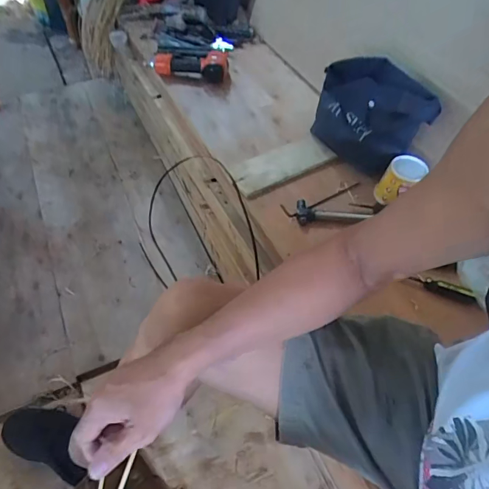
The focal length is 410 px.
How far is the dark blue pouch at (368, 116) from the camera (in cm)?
86.0
